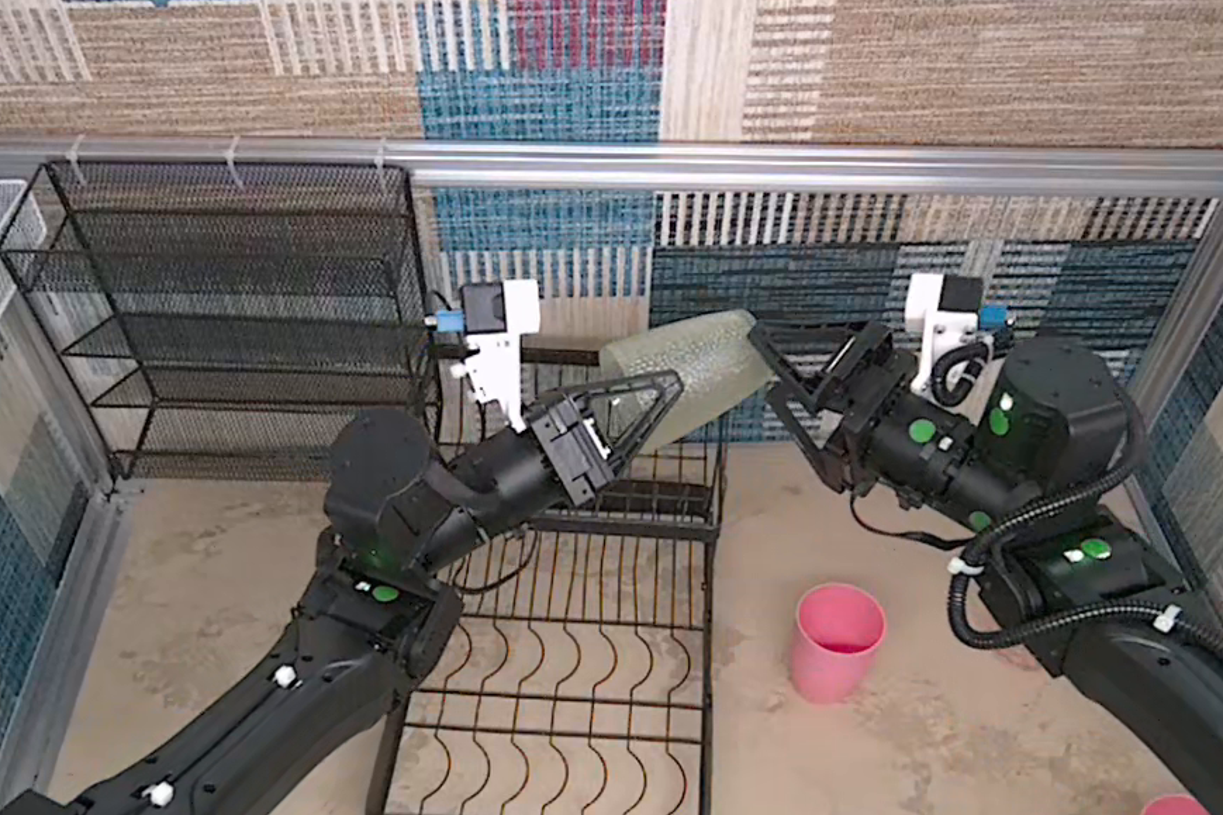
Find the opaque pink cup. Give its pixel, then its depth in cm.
(833, 646), 94.3 cm
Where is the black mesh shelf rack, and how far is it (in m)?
(224, 318), 1.128 m
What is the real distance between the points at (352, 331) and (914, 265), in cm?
59.3
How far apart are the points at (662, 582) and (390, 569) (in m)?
0.501
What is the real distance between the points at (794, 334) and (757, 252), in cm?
44.5
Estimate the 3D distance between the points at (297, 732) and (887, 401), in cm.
39.4
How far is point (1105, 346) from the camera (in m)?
1.182
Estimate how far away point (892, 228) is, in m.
1.068
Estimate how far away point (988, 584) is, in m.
0.607
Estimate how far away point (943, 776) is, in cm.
97.8
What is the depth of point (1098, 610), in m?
0.556
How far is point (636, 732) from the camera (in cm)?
98.4
